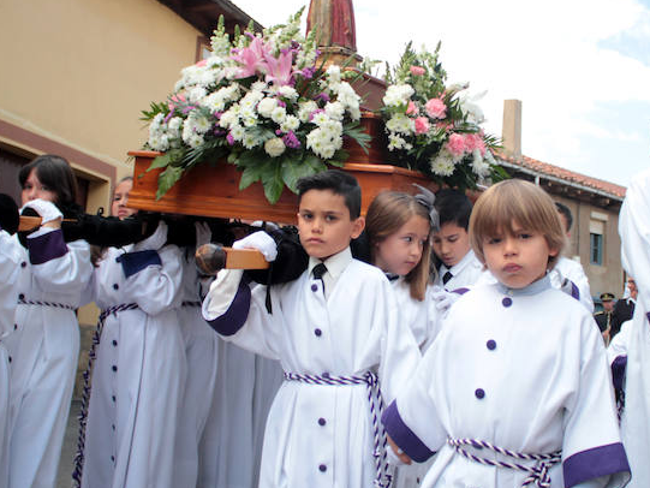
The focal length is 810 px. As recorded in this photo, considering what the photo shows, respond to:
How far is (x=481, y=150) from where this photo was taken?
4.46m

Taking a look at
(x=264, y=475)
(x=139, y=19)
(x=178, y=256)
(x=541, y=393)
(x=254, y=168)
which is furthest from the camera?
(x=139, y=19)

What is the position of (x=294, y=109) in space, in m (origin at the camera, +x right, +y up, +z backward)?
(-0.15, 0.70, -4.24)

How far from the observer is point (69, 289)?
14.7 ft

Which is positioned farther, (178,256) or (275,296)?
(178,256)

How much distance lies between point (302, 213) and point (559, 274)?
155cm

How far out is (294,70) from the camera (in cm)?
433

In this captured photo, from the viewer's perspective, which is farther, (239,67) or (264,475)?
(239,67)

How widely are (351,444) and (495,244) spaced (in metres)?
1.12

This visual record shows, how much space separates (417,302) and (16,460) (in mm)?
2192

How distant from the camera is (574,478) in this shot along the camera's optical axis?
2377mm

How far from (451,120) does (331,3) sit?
1598 millimetres

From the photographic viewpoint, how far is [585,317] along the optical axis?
2.61m

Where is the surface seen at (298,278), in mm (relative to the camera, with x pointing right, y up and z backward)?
(-113, -149, -3551)

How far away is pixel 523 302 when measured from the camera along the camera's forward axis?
2665 mm

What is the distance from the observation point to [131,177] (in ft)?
16.5

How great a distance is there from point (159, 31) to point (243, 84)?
9771 millimetres

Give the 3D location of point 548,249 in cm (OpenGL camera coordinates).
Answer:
(76, -2, -270)

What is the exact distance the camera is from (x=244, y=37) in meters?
4.49

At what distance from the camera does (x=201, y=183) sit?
4466mm

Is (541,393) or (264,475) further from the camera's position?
(264,475)

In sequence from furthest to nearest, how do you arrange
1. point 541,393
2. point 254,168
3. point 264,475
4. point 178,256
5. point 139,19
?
point 139,19, point 178,256, point 254,168, point 264,475, point 541,393

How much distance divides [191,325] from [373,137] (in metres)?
1.80
